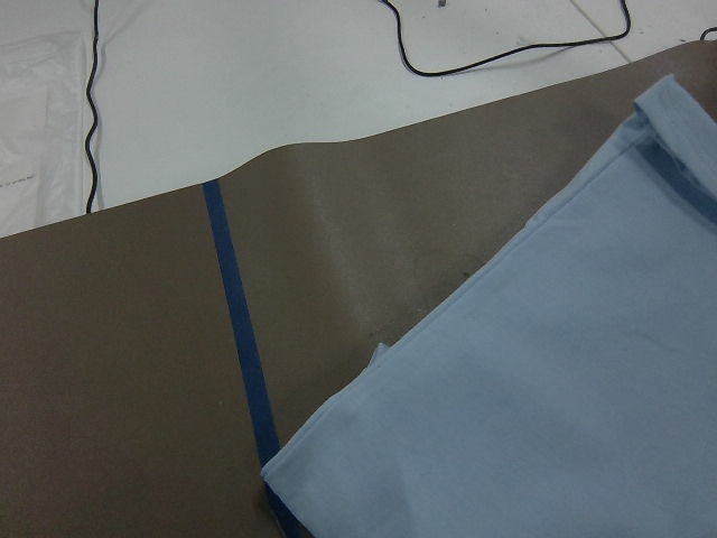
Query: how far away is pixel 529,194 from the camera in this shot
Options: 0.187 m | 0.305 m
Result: 0.305 m
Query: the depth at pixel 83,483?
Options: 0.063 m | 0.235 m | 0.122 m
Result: 0.235 m
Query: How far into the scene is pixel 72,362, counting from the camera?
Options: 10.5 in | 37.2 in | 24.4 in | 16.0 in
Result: 10.5 in
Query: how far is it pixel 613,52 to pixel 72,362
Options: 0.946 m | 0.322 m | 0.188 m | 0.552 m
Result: 0.552 m
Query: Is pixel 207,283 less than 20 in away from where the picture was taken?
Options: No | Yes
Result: Yes
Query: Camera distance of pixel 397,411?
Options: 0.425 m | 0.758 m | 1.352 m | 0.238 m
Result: 0.238 m
